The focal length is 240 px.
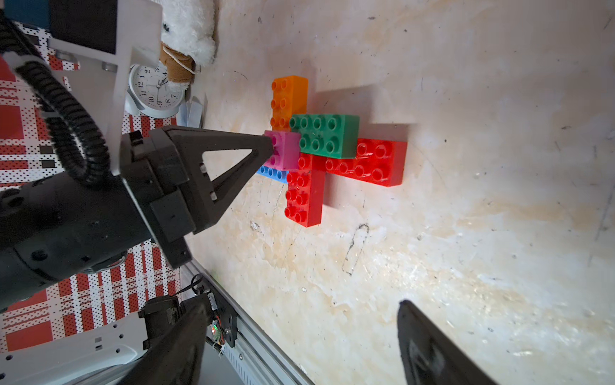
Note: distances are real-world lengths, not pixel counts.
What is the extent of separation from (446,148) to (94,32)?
213 millimetres

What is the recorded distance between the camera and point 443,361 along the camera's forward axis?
0.241 ft

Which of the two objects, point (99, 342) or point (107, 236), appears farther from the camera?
point (99, 342)

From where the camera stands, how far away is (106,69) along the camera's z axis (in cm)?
12.0

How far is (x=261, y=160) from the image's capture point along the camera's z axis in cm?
20.1

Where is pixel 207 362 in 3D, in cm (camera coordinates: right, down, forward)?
(-26.0, 40.8, 61.5)

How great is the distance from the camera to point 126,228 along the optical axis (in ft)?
0.455

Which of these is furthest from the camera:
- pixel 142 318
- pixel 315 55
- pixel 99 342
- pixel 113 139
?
pixel 142 318

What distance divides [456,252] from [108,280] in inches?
32.89

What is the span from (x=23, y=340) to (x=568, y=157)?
98.6cm

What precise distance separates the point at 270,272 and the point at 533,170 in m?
0.301

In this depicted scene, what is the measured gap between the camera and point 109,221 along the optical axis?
0.434 ft

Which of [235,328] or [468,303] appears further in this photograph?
[235,328]

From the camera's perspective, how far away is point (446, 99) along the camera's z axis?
0.531ft

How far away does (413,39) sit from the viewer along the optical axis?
0.172 meters

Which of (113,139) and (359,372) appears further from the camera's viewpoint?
(359,372)

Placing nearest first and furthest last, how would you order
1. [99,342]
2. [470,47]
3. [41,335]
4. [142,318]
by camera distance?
[470,47], [99,342], [142,318], [41,335]

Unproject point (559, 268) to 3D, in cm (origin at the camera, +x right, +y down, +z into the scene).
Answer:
(13.3, 3.7, 13.3)

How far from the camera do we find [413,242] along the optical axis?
18.9cm

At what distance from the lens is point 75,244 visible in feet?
0.415

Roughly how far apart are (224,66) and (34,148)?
0.511 m

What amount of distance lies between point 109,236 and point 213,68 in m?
0.382

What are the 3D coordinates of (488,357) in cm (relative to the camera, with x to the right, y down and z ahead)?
(11.6, 9.8, 16.1)
